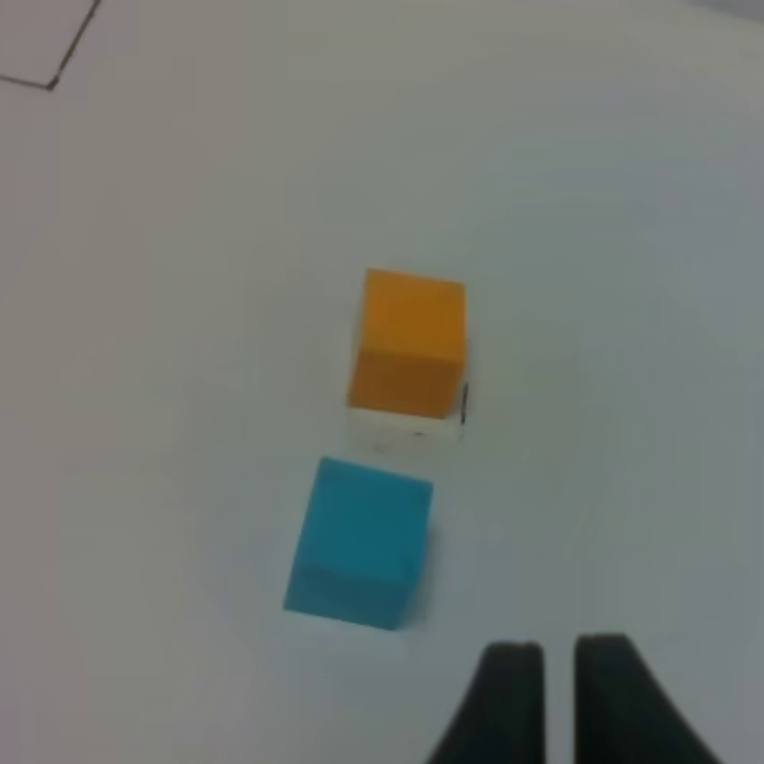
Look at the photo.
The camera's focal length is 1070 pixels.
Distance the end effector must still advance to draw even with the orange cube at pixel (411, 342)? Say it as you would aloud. Twenty-nine centimetres
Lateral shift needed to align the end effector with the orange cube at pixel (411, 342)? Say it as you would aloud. Left three centimetres
